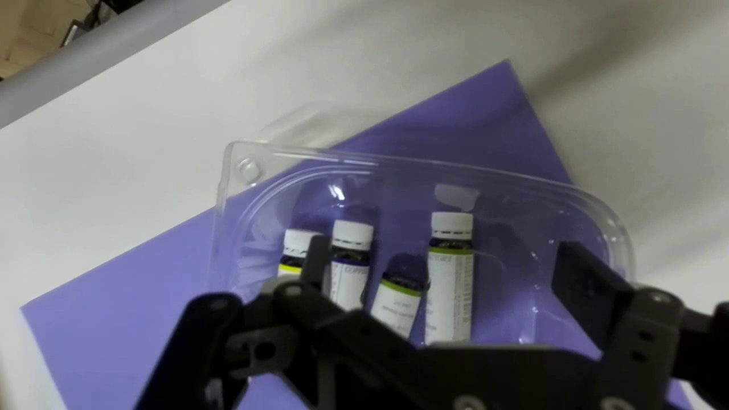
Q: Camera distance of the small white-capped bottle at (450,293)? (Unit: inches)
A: Estimated at 8.6 inches.
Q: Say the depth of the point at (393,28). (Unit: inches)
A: The depth is 9.6 inches.
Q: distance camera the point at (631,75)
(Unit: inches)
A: 9.3 inches from the camera.
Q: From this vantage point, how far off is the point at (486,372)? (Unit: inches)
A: Maybe 3.5 inches.
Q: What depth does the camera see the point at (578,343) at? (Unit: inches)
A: Roughly 9.1 inches.
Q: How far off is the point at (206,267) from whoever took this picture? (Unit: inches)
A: It's roughly 9.8 inches from the lens.
